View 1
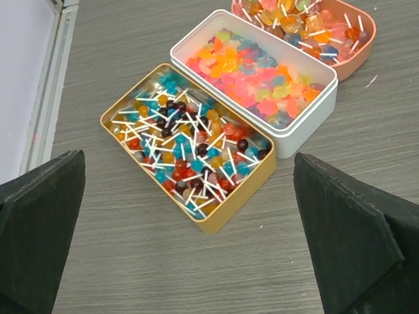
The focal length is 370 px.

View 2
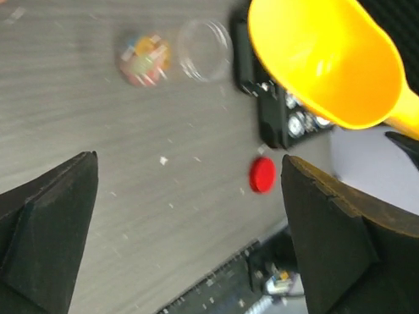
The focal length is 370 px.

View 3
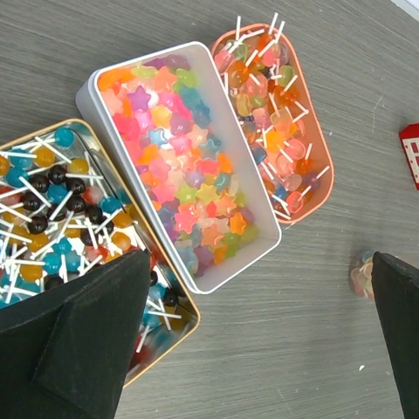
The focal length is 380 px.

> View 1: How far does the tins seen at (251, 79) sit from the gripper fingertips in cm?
Roughly 32.5 cm.
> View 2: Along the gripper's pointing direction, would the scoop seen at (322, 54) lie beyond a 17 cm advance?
no
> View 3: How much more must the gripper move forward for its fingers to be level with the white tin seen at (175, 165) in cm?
Looks like 16.8 cm.
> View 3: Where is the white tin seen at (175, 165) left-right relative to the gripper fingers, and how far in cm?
For the white tin seen at (175, 165): 7.9 cm to the left.
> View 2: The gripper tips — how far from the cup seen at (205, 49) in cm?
Roughly 23.6 cm.
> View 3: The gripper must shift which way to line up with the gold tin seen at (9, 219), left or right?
Going by the photo, left.
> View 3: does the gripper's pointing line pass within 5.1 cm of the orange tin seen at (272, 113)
no
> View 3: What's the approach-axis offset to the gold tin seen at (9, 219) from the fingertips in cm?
Close to 8.4 cm.
